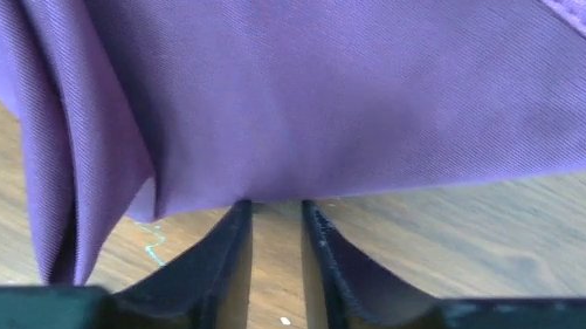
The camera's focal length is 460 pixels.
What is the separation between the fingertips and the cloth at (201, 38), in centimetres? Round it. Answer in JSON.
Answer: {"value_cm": 6}
